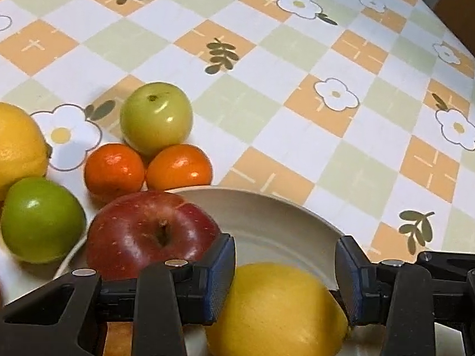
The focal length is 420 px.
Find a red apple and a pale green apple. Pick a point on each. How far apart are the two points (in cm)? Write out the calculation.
Red apple: at (137, 231), depth ≈ 17.5 cm
Pale green apple: at (155, 117), depth ≈ 25.1 cm
Gap across the image ≈ 5.7 cm
Depth gap = 25.1 − 17.5 = 7.6 cm
Distance = √(gap across the image² + depth gap²) = √(5.7² + 7.6²) = 9.5 cm
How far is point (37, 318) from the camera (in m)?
0.077
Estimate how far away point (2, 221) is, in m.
0.180
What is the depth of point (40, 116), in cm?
26.2
